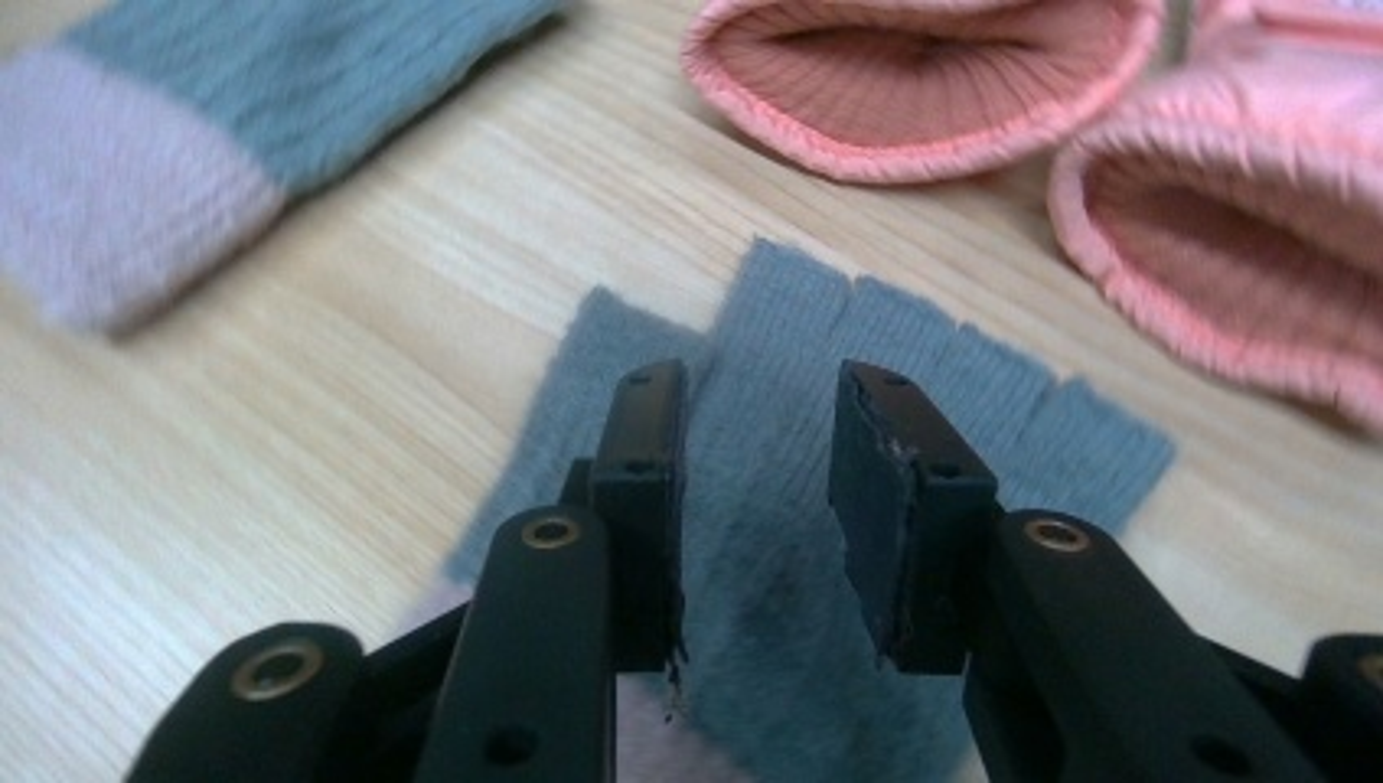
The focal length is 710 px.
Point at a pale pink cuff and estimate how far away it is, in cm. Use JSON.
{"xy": [135, 194], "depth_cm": 15.2}
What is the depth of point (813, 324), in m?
0.151
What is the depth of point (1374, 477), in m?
0.151
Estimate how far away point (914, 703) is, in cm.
10.0
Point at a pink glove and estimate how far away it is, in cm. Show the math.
Position in the image: (901, 89)
Endpoints: (702, 91), (1117, 91)
Size in the image = 1117 − 702 = 415 px
Real size ≈ 9.1 cm
Depth = focal length × real size / size in the image = 710 × 9.1 / 415 = 15.6 cm
